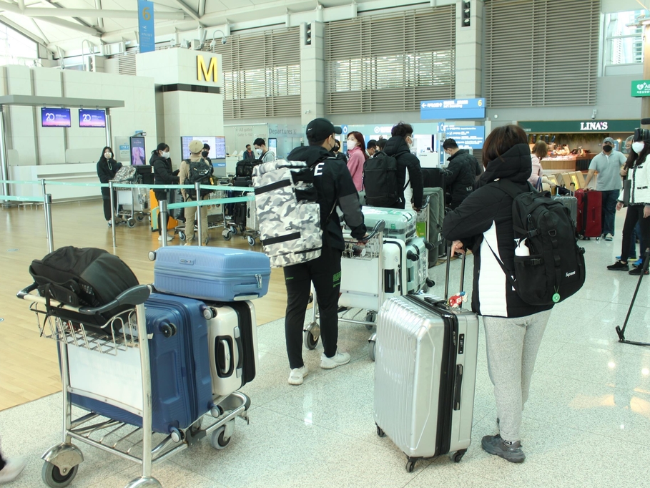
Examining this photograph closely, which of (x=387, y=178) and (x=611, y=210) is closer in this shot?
(x=387, y=178)

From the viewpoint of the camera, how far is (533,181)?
25.3 ft

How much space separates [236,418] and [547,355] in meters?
2.17

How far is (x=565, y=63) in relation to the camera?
706 inches

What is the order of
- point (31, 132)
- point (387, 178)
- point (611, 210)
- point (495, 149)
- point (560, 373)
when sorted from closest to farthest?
point (495, 149)
point (560, 373)
point (387, 178)
point (611, 210)
point (31, 132)

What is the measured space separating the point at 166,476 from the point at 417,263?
2.47m

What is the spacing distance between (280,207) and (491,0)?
1811cm

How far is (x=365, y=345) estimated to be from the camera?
426 centimetres

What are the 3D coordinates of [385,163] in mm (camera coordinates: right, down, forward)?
(590, -779, 5658)

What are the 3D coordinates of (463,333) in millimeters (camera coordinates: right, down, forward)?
(583, 379, 2463)

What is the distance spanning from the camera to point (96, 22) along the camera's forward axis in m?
26.5

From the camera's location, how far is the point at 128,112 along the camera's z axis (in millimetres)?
17673

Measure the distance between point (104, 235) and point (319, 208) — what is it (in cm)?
770

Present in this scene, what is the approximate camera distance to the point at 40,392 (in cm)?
345

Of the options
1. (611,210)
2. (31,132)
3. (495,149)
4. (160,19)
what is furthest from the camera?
(160,19)

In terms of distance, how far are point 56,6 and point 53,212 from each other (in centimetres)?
1537

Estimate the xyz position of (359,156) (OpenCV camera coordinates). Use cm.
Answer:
(41, -105, 699)

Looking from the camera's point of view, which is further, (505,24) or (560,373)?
(505,24)

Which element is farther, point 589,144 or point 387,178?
point 589,144

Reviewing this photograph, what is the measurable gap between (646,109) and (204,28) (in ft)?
55.7

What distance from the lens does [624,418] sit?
2988 millimetres

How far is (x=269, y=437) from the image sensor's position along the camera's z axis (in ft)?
9.37

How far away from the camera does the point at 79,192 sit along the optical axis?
16.6 metres
